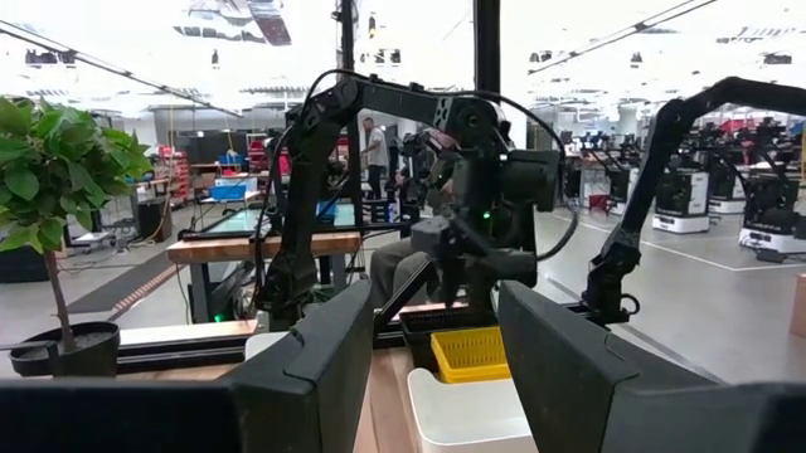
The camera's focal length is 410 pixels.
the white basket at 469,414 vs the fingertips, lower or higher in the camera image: Lower.
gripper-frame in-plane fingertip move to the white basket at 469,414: 0.064 metres to the right, 0.317 metres down.
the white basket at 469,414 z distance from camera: 0.485 metres.
